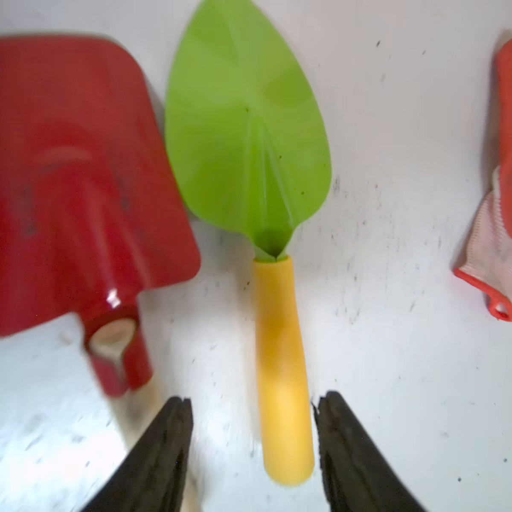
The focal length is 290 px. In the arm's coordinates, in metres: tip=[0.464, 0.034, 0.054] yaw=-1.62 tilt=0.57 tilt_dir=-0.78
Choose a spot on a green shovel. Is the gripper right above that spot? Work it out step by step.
Green shovel: pixel (246, 141)
Spot straight below the gripper: (211, 356)
Gap right in the picture ≈ 0.009 m
Gap up in the picture ≈ 0.093 m
Picture right, in the arm's axes = (cos(yaw), sin(yaw)) = (cos(-1.62), sin(-1.62)) = (-0.049, -0.999)
Picture up, in the arm's axes = (-sin(yaw), cos(yaw)) = (0.999, -0.049)
Move = gap right × picture right + gap up × picture up = 0.009 × (-0.049, -0.999) + 0.093 × (0.999, -0.049) = (0.092, -0.014) m
Target = tip + move = (0.464, 0.034) + (0.092, -0.014) = (0.556, 0.020) m
Length of the move = √(0.092² + (-0.014)²) = 0.093 m
Lined up (within 0.02 m)? 0.093 ≥ 0.02, so no
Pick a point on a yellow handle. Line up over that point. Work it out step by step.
Yellow handle: pixel (280, 354)
Spot straight below the gripper: (211, 356)
Gap right in the picture ≈ 0.024 m
Gap up in the picture ≈ 0.007 m
Picture right, in the arm's axes = (cos(yaw), sin(yaw)) = (cos(-1.62), sin(-1.62)) = (-0.049, -0.999)
Picture up, in the arm's axes = (-sin(yaw), cos(yaw)) = (0.999, -0.049)
Move = gap right × picture right + gap up × picture up = 0.024 × (-0.049, -0.999) + 0.007 × (0.999, -0.049) = (0.006, -0.024) m
Target = tip + move = (0.464, 0.034) + (0.006, -0.024) = (0.470, 0.010) m
Length of the move = √(0.006² + (-0.024)²) = 0.025 m
Already lined up (within 0.02 m)? 0.025 ≥ 0.02, so no
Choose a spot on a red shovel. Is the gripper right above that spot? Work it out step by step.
Red shovel: pixel (81, 235)
Spot straight below the gripper: (211, 356)
Gap right in the picture ≈ -0.051 m
Gap up in the picture ≈ 0.055 m
Picture right, in the arm's axes = (cos(yaw), sin(yaw)) = (cos(-1.62), sin(-1.62)) = (-0.049, -0.999)
Picture up, in the arm's axes = (-sin(yaw), cos(yaw)) = (0.999, -0.049)
Move = gap right × picture right + gap up × picture up = -0.051 × (-0.049, -0.999) + 0.055 × (0.999, -0.049) = (0.057, 0.048) m
Target = tip + move = (0.464, 0.034) + (0.057, 0.048) = (0.521, 0.082) m
Length of the move = √(0.057² + 0.048²) = 0.075 m
Lined up (within 0.02 m)? 0.075 ≥ 0.02, so no
